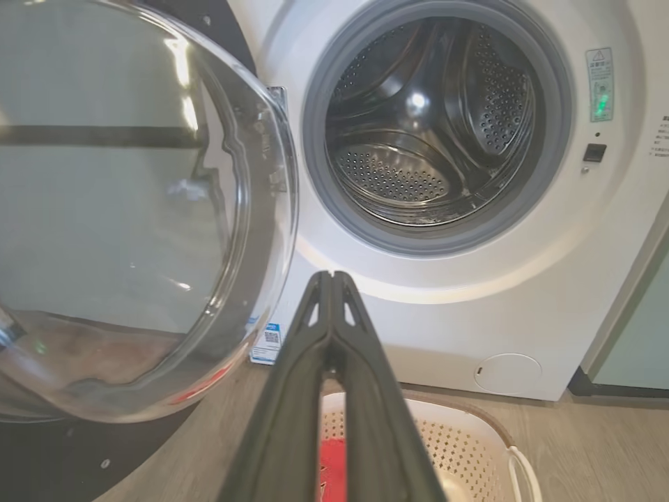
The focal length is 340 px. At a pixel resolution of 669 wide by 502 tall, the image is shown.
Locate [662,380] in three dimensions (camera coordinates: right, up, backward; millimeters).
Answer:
(564, -224, -564)

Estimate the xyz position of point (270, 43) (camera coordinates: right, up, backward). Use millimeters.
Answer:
(-76, 246, -400)

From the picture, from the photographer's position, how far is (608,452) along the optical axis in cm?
57.0

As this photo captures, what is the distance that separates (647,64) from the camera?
0.33 m

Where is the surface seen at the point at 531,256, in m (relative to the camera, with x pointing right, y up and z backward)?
(0.285, -0.009, -0.492)

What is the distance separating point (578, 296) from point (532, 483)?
265mm

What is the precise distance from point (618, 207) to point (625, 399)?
0.47 meters

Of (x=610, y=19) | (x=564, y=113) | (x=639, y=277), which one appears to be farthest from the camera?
(x=639, y=277)

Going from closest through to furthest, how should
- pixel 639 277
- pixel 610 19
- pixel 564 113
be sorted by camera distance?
pixel 610 19 < pixel 564 113 < pixel 639 277

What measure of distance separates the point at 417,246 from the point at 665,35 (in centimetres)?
36.2

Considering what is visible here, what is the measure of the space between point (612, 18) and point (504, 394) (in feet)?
1.96

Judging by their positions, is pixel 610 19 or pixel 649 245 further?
pixel 649 245

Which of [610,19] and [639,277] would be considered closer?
[610,19]

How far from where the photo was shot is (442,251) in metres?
0.52

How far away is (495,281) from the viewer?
521mm

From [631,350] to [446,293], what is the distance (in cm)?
31.7

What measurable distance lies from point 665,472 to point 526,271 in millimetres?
431

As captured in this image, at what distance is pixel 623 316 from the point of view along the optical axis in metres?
0.51

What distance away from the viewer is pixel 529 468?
1.303 ft

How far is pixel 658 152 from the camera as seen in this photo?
37.4 cm

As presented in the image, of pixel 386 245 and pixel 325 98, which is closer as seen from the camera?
pixel 325 98

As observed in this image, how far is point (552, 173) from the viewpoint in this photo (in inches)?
16.82

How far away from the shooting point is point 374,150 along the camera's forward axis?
69.7 centimetres
